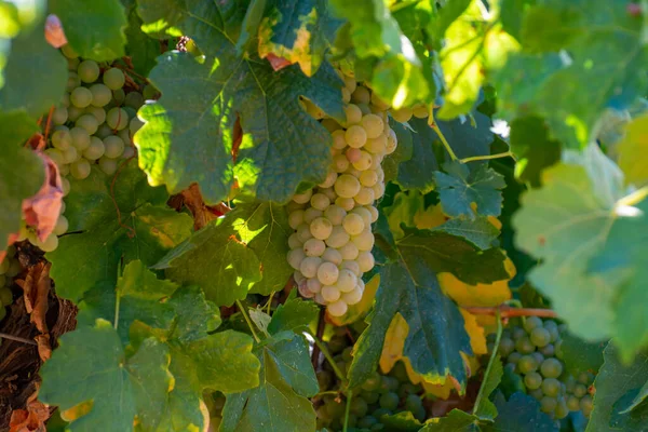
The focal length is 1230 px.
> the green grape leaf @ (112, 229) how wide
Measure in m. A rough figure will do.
0.10 m
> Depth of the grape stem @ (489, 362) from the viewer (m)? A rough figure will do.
1.13 m
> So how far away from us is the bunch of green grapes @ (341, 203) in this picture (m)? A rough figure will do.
0.88 m
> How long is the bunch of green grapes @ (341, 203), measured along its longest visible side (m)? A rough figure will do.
0.16 m
